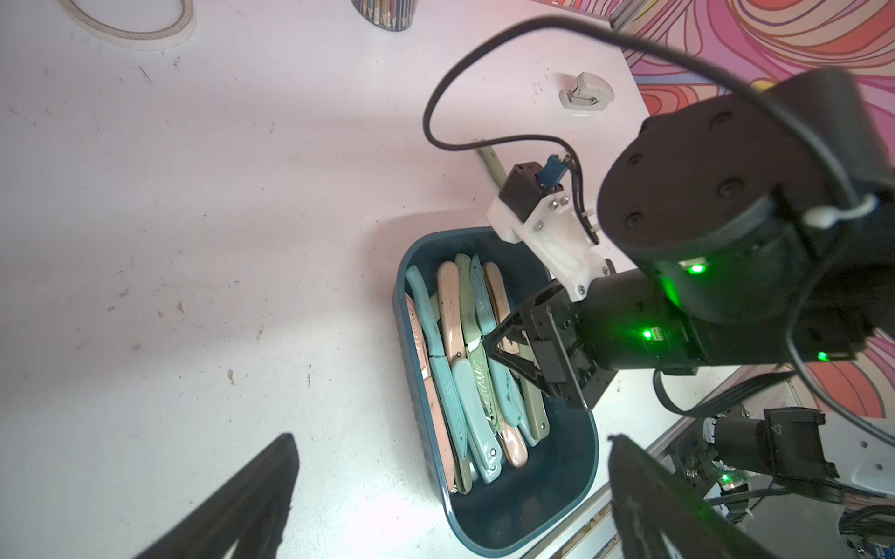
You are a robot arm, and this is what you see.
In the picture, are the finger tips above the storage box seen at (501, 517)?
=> yes
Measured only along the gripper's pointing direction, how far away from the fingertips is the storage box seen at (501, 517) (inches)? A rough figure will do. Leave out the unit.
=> 3
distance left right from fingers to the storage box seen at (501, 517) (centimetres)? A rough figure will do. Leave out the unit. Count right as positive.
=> 4
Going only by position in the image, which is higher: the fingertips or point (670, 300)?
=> point (670, 300)
